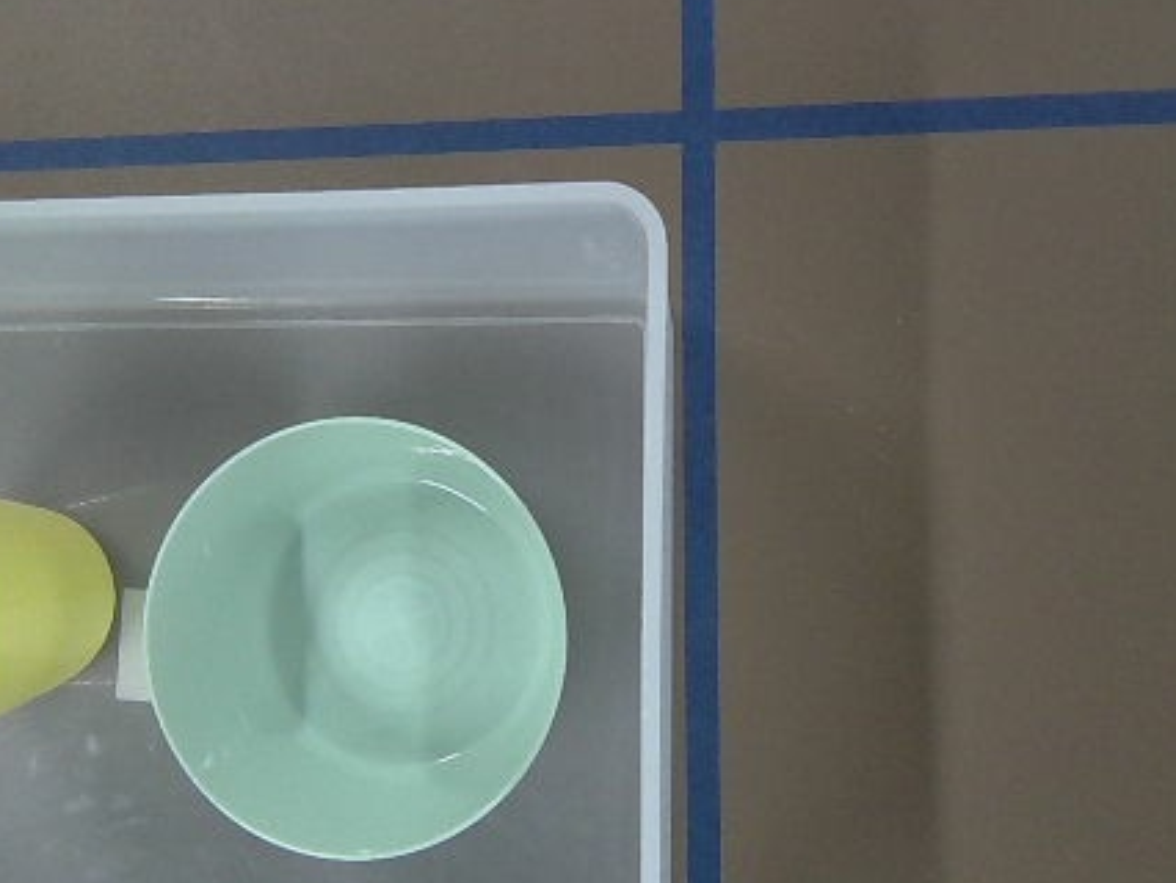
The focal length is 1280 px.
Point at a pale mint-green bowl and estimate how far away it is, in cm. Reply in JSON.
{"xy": [351, 594], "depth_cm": 40.1}
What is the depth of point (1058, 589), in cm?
37.3
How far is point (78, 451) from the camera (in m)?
0.416
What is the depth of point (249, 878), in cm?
40.2
